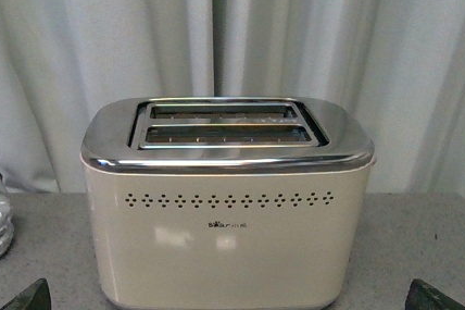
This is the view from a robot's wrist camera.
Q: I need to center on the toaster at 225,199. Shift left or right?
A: Right
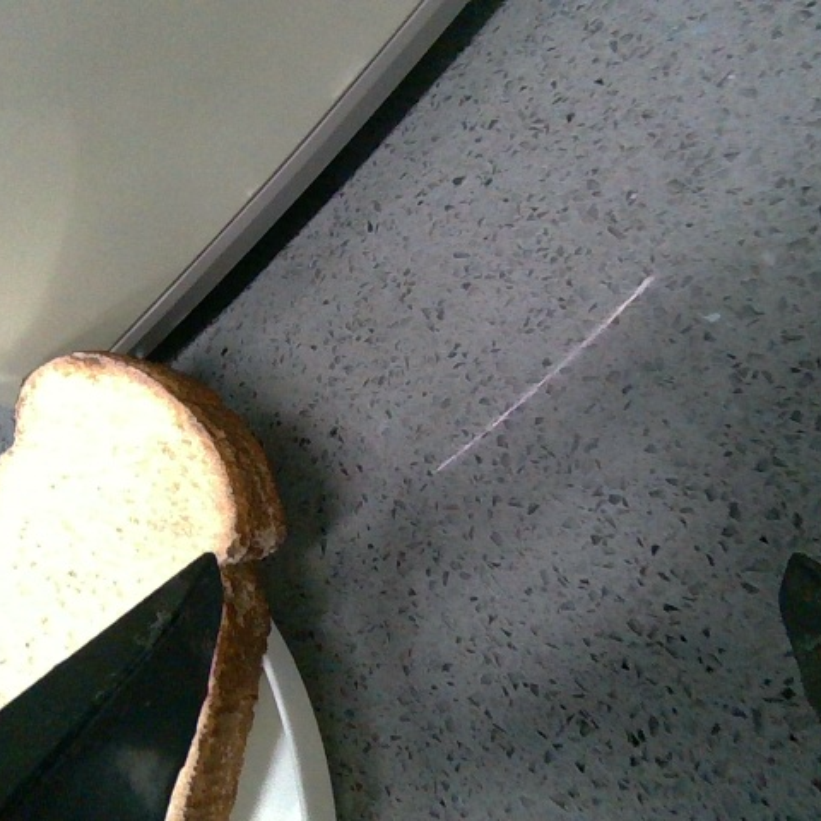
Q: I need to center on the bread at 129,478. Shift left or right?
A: Left
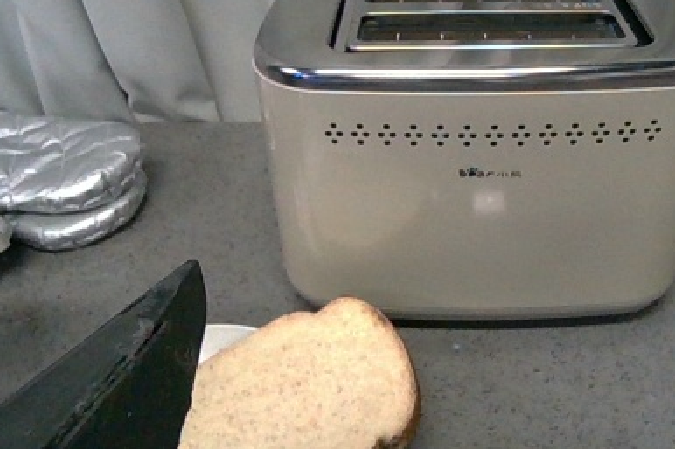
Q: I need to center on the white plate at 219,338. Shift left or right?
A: Left
